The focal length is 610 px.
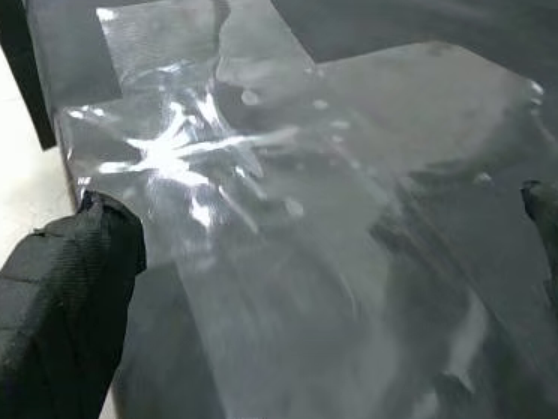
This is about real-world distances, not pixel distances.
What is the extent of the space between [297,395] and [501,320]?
45mm

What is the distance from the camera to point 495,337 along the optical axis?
124 millimetres

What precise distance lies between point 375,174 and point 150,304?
64 millimetres

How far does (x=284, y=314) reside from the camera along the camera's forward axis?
12.7 centimetres

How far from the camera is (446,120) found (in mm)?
170

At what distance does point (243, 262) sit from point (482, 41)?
0.120 m

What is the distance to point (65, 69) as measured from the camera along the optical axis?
18.8 cm

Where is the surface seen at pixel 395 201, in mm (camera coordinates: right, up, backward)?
(28, 2, -148)

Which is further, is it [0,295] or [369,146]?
[369,146]

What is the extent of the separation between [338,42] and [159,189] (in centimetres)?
8.4

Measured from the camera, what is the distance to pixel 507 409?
0.374ft

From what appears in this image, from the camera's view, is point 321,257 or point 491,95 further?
point 491,95

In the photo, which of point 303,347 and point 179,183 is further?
point 179,183

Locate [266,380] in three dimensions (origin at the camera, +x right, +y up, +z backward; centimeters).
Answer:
(-0.2, -3.2, -11.7)

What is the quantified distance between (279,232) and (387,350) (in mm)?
37

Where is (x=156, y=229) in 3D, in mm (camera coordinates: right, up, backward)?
(-28, -5, -142)

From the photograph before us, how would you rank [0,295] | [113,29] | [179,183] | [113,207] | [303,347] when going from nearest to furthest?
[0,295] → [113,207] → [303,347] → [179,183] → [113,29]

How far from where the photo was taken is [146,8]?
0.210m

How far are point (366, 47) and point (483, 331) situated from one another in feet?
0.347

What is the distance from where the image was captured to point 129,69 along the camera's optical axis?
187mm

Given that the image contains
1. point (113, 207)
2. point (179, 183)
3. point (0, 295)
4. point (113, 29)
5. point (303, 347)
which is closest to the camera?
point (0, 295)

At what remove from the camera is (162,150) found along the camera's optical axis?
161 mm

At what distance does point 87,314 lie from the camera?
0.083 metres
